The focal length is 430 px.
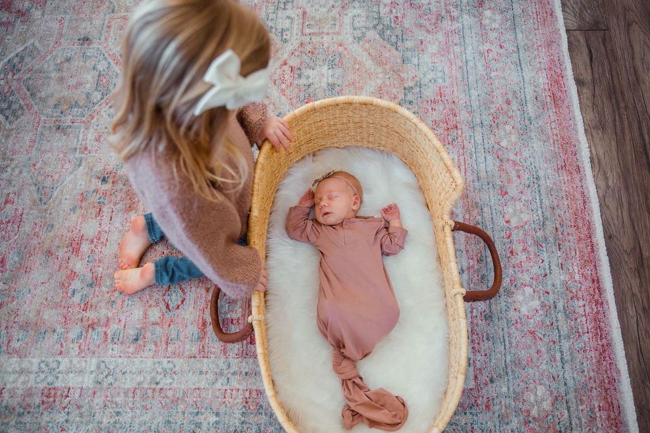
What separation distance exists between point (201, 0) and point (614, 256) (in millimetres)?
1310

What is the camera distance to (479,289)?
4.06 feet

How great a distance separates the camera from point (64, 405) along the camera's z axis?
1.14 meters

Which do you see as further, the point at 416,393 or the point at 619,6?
the point at 619,6

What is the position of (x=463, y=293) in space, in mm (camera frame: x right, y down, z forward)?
(324, 180, 1008)

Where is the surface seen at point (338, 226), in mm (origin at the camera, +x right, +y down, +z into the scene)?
(36, 26, 1187)

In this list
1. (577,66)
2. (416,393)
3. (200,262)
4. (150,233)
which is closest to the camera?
(200,262)

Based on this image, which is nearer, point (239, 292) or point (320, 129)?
point (239, 292)

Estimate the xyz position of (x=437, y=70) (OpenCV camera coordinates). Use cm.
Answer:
(38, -49, 145)

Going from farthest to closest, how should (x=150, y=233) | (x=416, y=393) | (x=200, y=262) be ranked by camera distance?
1. (x=150, y=233)
2. (x=416, y=393)
3. (x=200, y=262)

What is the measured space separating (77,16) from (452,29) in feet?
4.30

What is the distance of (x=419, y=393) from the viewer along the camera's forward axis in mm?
1055

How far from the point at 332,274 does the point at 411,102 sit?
65 cm

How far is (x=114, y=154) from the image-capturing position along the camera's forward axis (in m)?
1.37

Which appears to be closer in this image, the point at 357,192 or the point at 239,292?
the point at 239,292

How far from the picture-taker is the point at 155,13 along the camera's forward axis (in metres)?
0.59

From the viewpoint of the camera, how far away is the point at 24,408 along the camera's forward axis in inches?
45.0

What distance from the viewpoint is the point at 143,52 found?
0.59m

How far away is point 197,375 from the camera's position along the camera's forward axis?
1167 millimetres

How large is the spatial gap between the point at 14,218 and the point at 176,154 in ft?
3.05

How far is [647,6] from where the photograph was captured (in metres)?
1.55

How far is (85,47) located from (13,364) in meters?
1.03

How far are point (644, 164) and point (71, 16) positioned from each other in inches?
78.4
